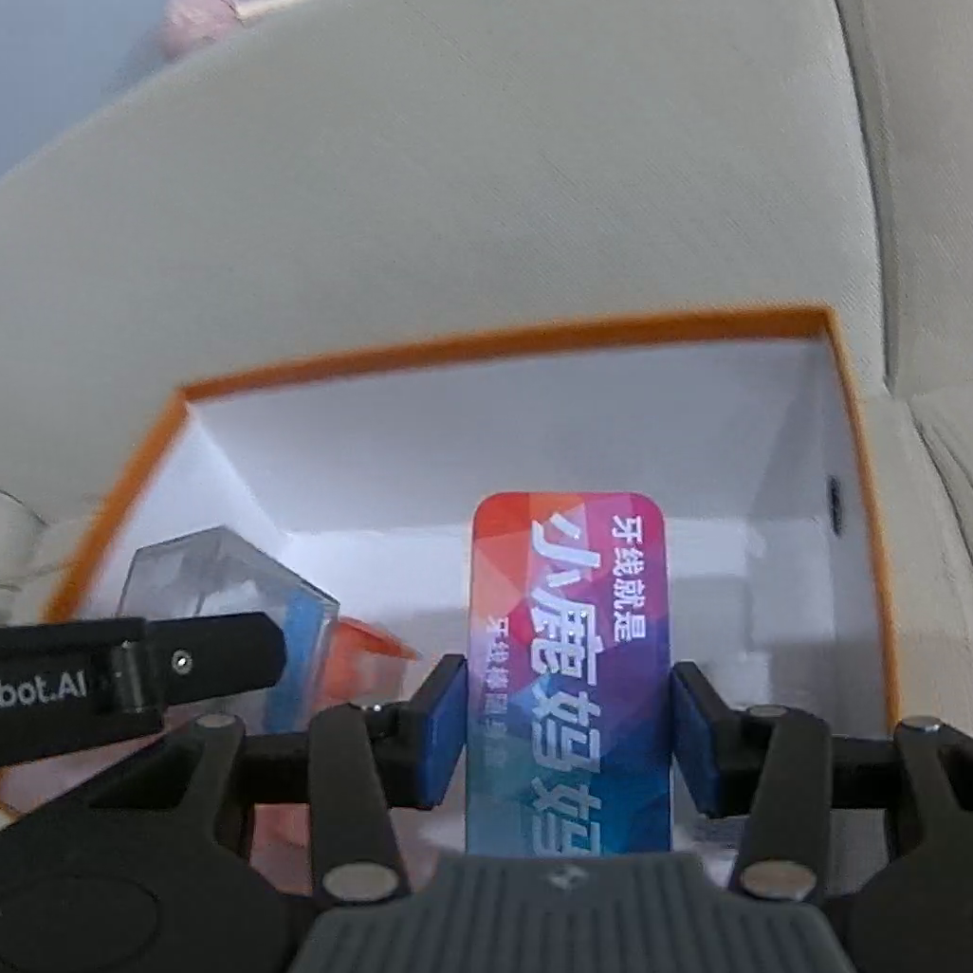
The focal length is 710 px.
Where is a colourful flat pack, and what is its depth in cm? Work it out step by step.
Location: (570, 667)
Edge pixels: (470, 672), (670, 674)
Span in the image = √((670 - 470)² + (674 - 672)²) = 200 px
Physical span ≈ 3.9 cm
Distance = focal length · physical span / span in the image = 710 · 3.9 / 200 = 13.8 cm
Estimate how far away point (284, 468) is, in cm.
33.5
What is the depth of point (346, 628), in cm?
29.6
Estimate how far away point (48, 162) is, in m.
0.386
